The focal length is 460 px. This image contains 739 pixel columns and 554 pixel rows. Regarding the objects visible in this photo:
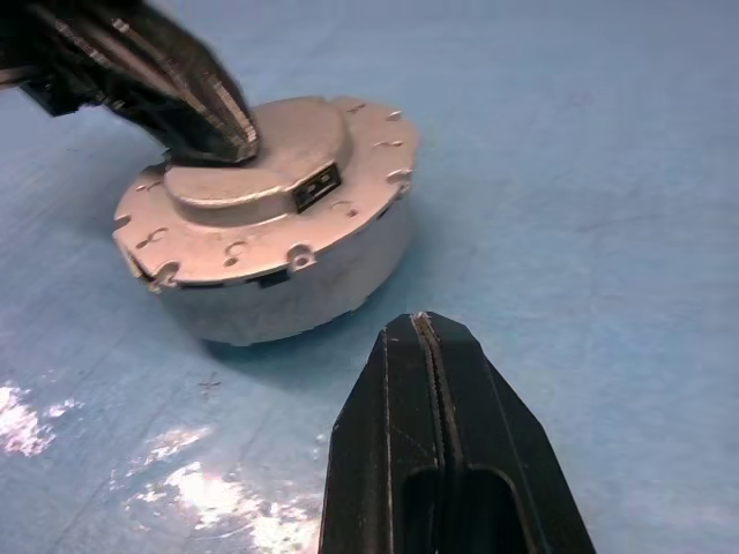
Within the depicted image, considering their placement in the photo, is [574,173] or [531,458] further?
[574,173]

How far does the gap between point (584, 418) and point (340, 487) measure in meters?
0.07

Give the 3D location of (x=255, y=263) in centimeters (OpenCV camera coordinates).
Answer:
(-2.6, -0.3, 11.1)

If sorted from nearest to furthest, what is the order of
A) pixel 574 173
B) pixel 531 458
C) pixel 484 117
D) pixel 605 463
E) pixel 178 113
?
pixel 531 458, pixel 605 463, pixel 178 113, pixel 574 173, pixel 484 117

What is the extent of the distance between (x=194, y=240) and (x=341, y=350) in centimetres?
5.1

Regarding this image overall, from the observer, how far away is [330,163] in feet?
0.40

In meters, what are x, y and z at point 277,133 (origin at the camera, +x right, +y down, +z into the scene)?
(-0.026, -0.043, 0.136)

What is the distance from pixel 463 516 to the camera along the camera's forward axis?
0.06 metres

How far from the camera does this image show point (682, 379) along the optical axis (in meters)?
0.11

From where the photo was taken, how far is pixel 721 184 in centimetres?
15.5

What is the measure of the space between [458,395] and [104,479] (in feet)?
0.35

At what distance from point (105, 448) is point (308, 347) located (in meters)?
0.06

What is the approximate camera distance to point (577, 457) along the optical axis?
104 mm

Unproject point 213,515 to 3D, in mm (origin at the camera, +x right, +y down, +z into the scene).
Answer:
(-37, 58, 110)

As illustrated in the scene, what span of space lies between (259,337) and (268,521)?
0.150ft

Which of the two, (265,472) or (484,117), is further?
(484,117)

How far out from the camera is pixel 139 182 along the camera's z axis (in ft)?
0.48

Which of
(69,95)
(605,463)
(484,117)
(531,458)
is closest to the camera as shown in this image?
(531,458)

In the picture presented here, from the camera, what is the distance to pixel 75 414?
137mm

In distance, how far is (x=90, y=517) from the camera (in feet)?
0.38

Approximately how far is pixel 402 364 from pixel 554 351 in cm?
6.6

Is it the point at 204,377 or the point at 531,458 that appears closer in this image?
the point at 531,458

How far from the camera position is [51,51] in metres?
0.13
